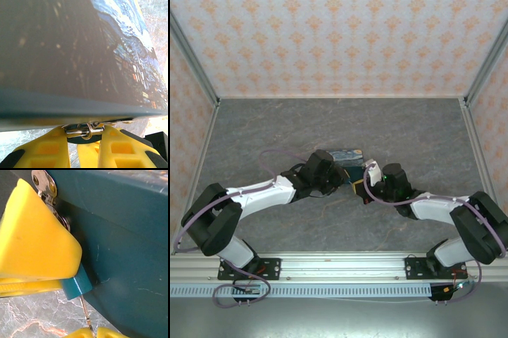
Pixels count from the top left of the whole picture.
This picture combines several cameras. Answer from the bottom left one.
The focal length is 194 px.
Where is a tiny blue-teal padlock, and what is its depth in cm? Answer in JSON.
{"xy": [76, 286], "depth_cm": 8.8}
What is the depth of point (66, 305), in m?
0.197
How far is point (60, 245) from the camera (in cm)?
7.7
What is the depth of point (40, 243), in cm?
6.9
